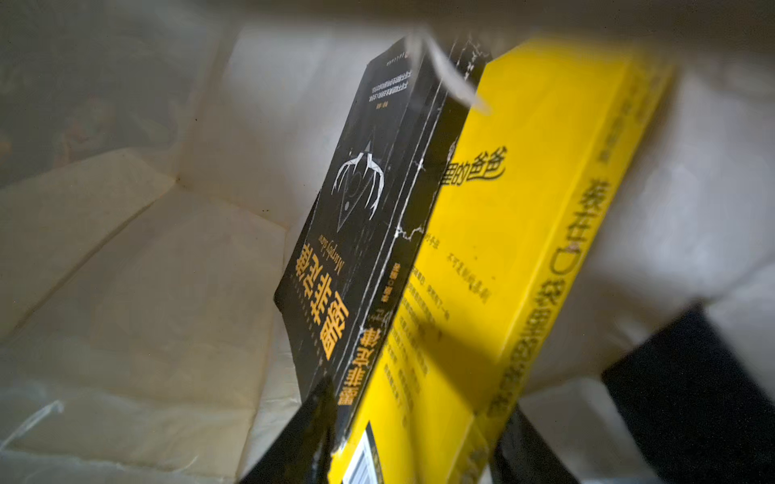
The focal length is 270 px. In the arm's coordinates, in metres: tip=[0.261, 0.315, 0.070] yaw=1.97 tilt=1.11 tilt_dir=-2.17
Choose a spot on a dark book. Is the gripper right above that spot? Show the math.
Dark book: pixel (337, 295)
Going straight down, the gripper lands at: (401, 390)
Error right in the image ≈ -0.037 m
Error up in the image ≈ 0.035 m
Image right, in the arm's axes = (cos(yaw), sin(yaw)) = (cos(1.97), sin(1.97)) = (-0.389, 0.921)
Image up, in the arm's axes = (-sin(yaw), cos(yaw)) = (-0.921, -0.389)
Move = error right × image right + error up × image up = -0.037 × (-0.389, 0.921) + 0.035 × (-0.921, -0.389) = (-0.018, -0.048) m
Target = tip + move = (0.261, 0.315) + (-0.018, -0.048) = (0.243, 0.267) m
Length of the move = √((-0.018)² + (-0.048)²) = 0.051 m
Lined up (within 0.02 m)? 0.051 ≥ 0.02, so no
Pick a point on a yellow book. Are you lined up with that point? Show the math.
Yellow book: pixel (534, 174)
Going straight down, the gripper lands at: (401, 390)
Error right in the image ≈ 0.059 m
Error up in the image ≈ 0.051 m
Image right, in the arm's axes = (cos(yaw), sin(yaw)) = (cos(1.97), sin(1.97)) = (-0.389, 0.921)
Image up, in the arm's axes = (-sin(yaw), cos(yaw)) = (-0.921, -0.389)
Move = error right × image right + error up × image up = 0.059 × (-0.389, 0.921) + 0.051 × (-0.921, -0.389) = (-0.070, 0.035) m
Target = tip + move = (0.261, 0.315) + (-0.070, 0.035) = (0.191, 0.350) m
Length of the move = √((-0.070)² + 0.035²) = 0.078 m
Lined up (within 0.02 m)? 0.078 ≥ 0.02, so no
